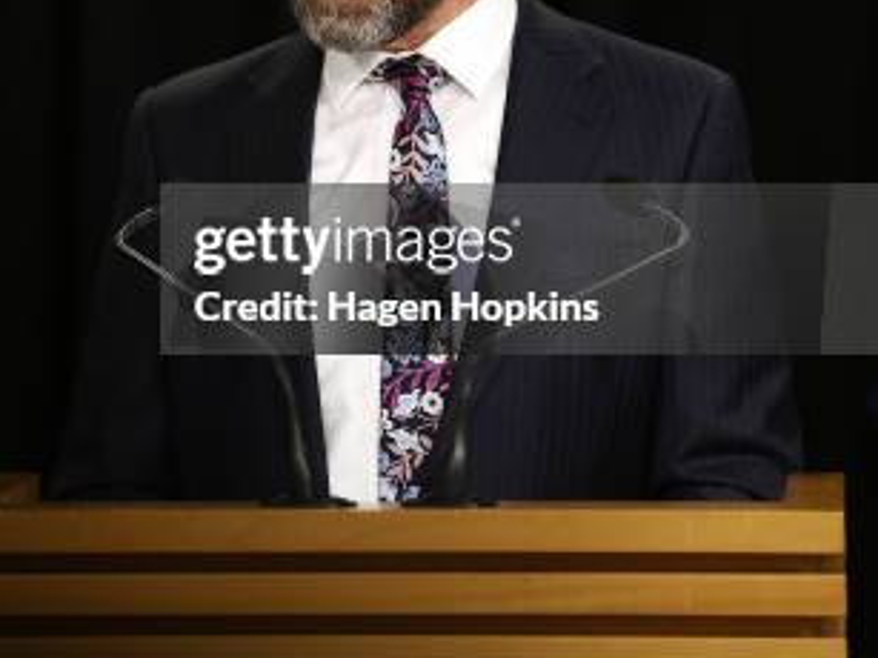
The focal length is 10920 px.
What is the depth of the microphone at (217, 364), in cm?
700.2
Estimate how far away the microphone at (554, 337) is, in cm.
696.6
